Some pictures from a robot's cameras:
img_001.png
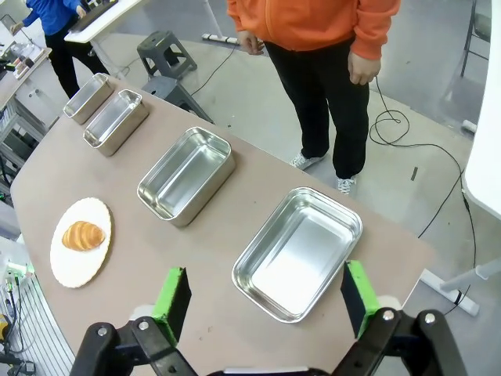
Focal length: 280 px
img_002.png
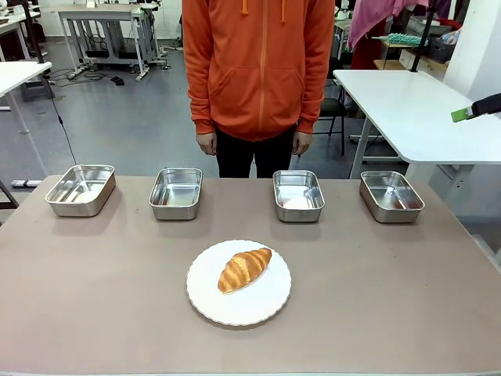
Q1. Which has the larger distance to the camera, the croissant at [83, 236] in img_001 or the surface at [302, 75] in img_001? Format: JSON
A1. {"result": "surface at [302, 75] in img_001"}

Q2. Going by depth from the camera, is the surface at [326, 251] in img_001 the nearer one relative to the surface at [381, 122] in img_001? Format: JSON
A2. {"result": true}

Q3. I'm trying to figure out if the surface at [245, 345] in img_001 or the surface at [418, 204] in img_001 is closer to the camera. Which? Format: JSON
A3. {"result": "surface at [245, 345] in img_001"}

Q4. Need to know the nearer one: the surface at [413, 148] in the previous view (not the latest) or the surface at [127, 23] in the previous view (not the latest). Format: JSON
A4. {"result": "surface at [413, 148] in the previous view (not the latest)"}

